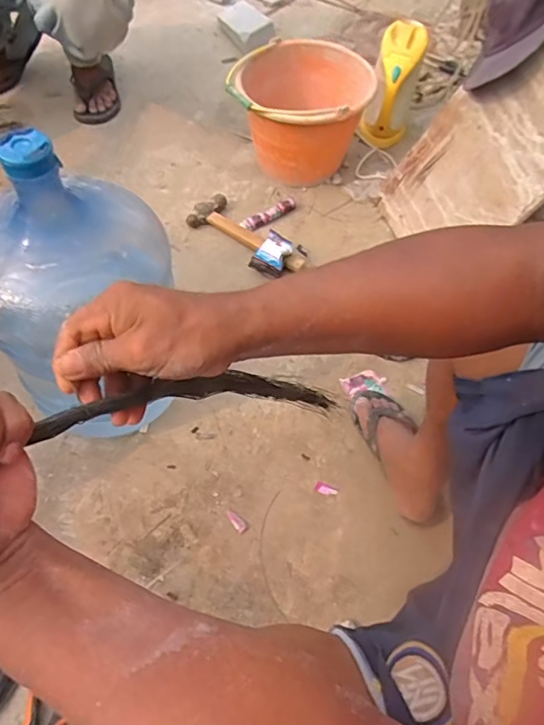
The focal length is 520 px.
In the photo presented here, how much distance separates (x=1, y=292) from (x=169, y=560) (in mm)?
470

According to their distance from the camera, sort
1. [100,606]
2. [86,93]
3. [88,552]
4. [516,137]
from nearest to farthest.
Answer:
[100,606]
[88,552]
[516,137]
[86,93]

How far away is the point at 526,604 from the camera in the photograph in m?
0.32

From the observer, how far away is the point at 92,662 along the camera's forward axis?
23.2cm

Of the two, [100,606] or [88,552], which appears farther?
[88,552]

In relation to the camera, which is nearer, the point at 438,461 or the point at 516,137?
the point at 438,461

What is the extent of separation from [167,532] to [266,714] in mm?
631

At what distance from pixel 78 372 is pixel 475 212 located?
92.3 centimetres

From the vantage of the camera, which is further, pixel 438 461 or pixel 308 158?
pixel 308 158

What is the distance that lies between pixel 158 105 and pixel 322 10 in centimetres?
79.7

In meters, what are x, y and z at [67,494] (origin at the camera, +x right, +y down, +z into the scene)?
(-0.337, 0.217, 0.861)

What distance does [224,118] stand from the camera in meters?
1.47

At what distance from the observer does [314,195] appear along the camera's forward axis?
129.0cm

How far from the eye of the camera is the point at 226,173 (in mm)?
1315

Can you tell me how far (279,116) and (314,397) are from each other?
0.67m

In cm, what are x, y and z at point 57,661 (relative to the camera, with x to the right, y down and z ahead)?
(-9.5, 13.2, 23.2)

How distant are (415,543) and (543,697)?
63.9 centimetres

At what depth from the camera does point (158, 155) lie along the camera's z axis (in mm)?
1355

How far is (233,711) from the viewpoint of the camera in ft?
0.77

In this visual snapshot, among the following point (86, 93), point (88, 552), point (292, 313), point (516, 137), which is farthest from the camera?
point (86, 93)

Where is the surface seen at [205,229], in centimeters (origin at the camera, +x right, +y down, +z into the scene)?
(-15.3, -30.4, 119.2)

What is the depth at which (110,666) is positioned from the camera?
0.23 m

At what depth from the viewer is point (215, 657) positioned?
252 mm
